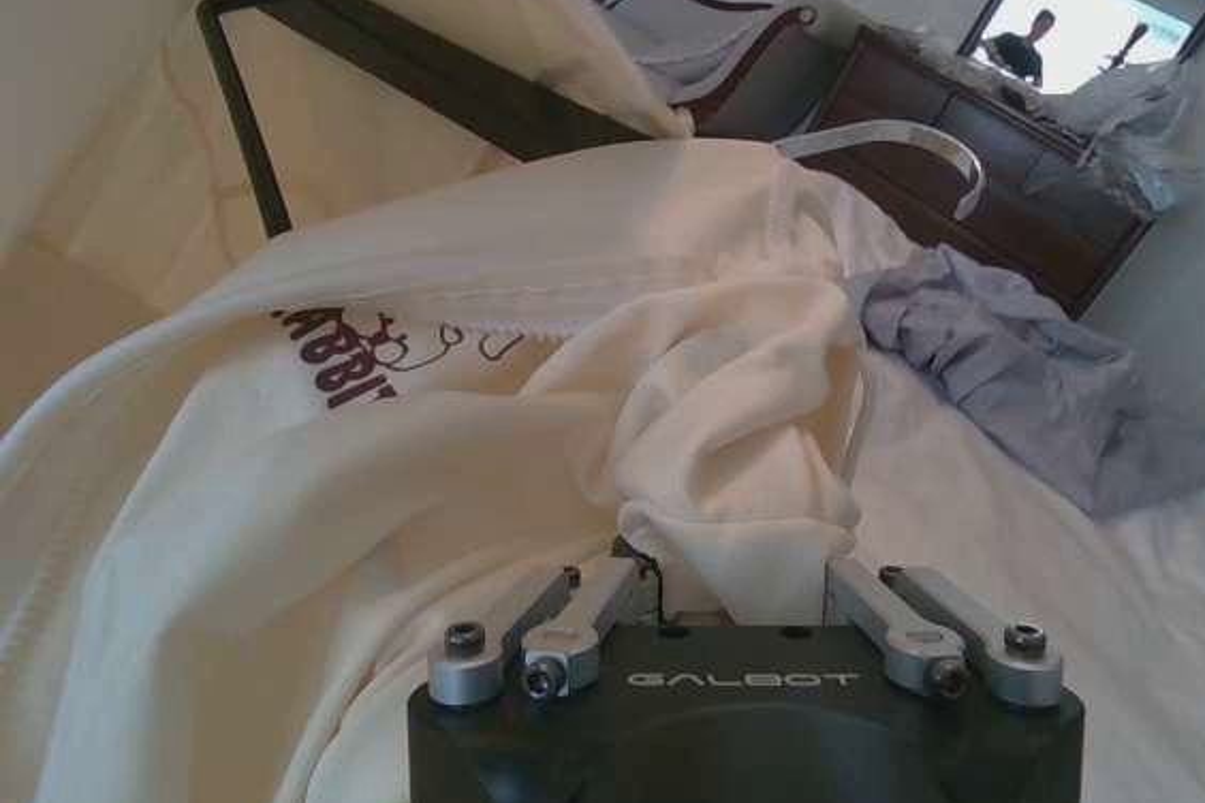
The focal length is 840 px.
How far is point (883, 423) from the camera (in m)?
0.78
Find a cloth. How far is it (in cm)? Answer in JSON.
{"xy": [1052, 387], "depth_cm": 92.3}
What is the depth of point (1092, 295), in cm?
259.3
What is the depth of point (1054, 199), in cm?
259.7
